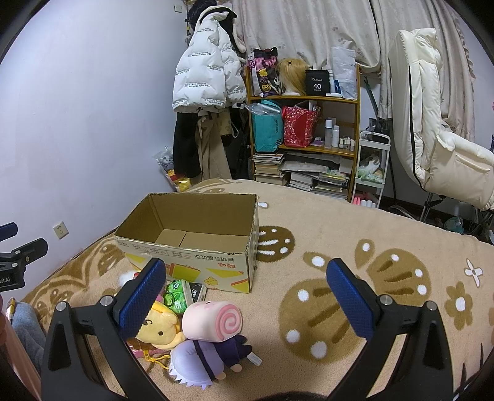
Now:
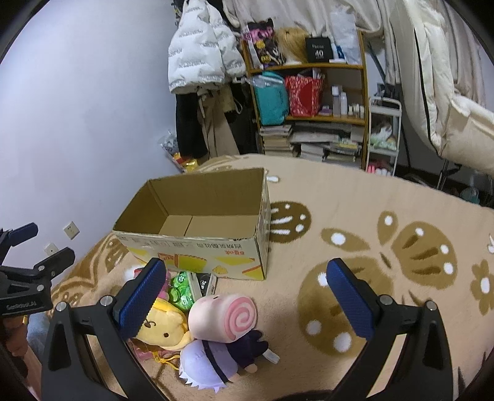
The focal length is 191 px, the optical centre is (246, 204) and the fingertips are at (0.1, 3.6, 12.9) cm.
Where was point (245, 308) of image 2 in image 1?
[233, 314]
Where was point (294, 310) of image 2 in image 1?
[275, 320]
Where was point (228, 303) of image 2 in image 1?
[219, 308]
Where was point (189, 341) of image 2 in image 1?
[180, 341]
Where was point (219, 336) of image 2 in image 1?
[210, 336]
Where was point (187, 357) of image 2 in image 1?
[178, 355]
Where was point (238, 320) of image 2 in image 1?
[227, 323]
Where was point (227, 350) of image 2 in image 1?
[215, 350]
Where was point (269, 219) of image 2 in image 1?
[257, 241]
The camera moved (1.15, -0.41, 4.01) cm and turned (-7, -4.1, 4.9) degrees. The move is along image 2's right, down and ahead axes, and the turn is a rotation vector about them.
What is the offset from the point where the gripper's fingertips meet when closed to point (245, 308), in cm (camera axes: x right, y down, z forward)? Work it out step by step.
Same point in image 1: (233, 314)
Lens distortion: too large to triangulate
Depth ≈ 20.3 cm
Right of the camera ≈ -0.2 cm
Down from the camera ≈ 12.3 cm
Offset = (right, down, depth) - fingertips = (-0.2, 12.3, 20.3) - (0.1, 3.6, 12.9) = (-0.3, 8.7, 7.4) cm
Between the fingers? no
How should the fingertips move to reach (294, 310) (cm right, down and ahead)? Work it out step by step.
Same point in image 1: (275, 320)
Lens distortion: too large to triangulate
Depth ≈ 22.7 cm
Right of the camera ≈ 6.6 cm
Down from the camera ≈ 14.5 cm
Offset = (right, down, depth) - fingertips = (6.6, 14.5, 22.7) - (0.1, 3.6, 12.9) = (6.5, 10.9, 9.8) cm
Between the fingers? no
